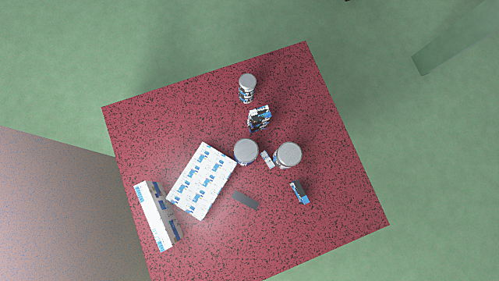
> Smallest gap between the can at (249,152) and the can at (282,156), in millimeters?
57
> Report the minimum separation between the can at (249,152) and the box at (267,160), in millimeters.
14
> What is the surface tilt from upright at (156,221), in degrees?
89
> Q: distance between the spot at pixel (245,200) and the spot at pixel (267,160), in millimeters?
147
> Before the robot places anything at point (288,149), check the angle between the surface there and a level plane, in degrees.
0
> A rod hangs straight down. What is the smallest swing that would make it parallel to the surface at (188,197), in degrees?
90
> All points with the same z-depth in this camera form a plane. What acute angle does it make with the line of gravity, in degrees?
78
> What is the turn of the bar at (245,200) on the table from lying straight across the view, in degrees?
27
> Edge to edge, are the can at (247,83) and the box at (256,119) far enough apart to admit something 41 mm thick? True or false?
True
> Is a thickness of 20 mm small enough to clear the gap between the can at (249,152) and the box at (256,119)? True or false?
True
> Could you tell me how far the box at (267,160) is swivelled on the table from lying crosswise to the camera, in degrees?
57
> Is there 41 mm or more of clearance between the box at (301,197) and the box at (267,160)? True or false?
True
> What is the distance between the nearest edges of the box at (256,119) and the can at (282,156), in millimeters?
81
